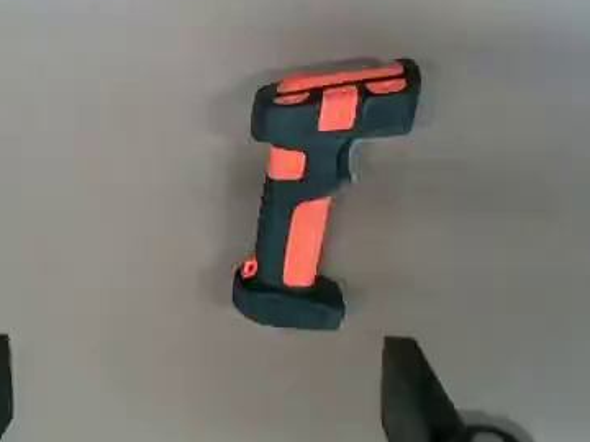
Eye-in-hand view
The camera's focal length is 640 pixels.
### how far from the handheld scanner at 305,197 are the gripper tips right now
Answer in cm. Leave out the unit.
26.2

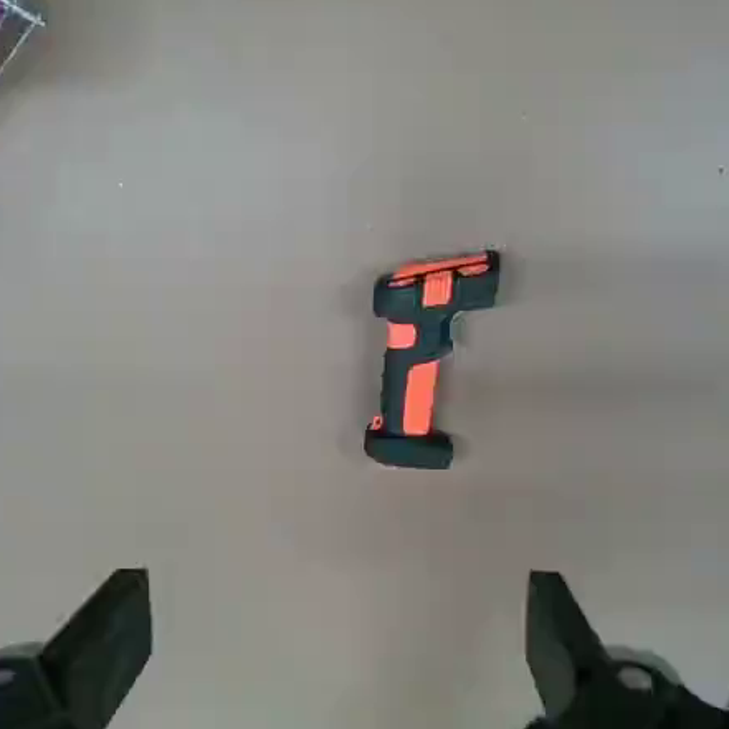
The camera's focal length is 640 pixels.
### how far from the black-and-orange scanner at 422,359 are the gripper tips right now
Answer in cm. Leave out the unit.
38.3

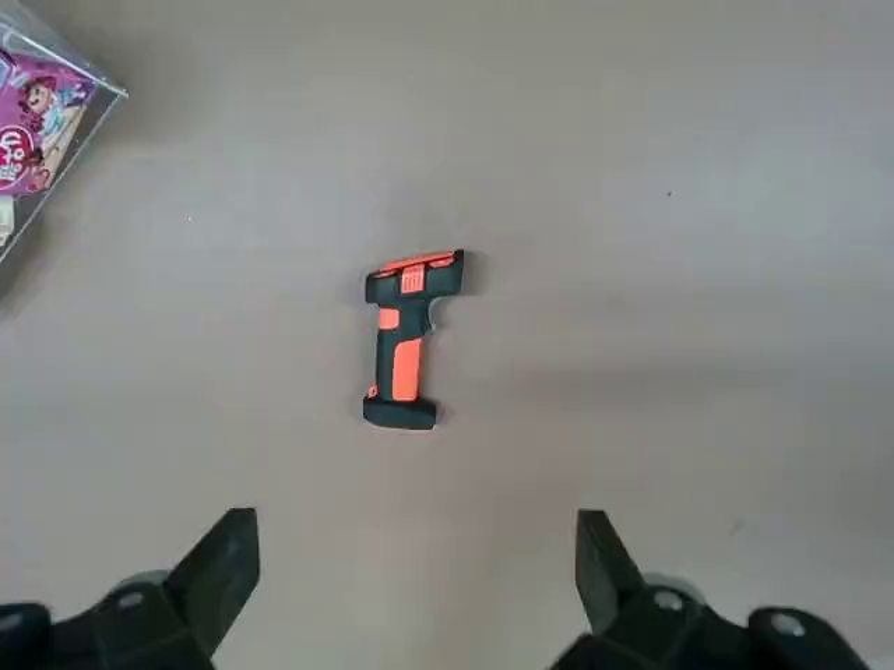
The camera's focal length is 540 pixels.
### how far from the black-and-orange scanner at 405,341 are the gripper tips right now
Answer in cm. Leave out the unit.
39.9

